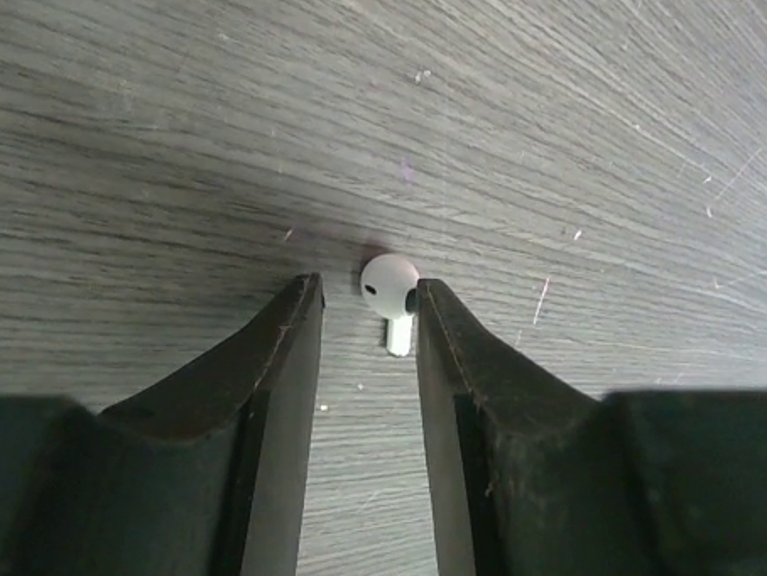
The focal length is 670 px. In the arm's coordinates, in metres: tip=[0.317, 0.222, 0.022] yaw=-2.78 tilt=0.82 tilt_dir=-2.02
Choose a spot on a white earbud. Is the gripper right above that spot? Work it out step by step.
White earbud: pixel (391, 276)
Where the gripper would land: (339, 275)
Offset right in the image ≈ 0.013 m
Offset up in the image ≈ -0.003 m
Image right, in the arm's axes = (cos(yaw), sin(yaw)) = (cos(-2.78), sin(-2.78)) = (-0.935, -0.354)
Image up, in the arm's axes = (-sin(yaw), cos(yaw)) = (0.354, -0.935)
Move = offset right × image right + offset up × image up = 0.013 × (-0.935, -0.354) + (-0.003) × (0.354, -0.935) = (-0.013, -0.002) m
New position = tip + move = (0.317, 0.222) + (-0.013, -0.002) = (0.304, 0.220) m
Length of the move = √((-0.013)² + (-0.002)²) = 0.013 m
Lined up (within 0.02 m)? 0.013 < 0.02, so yes
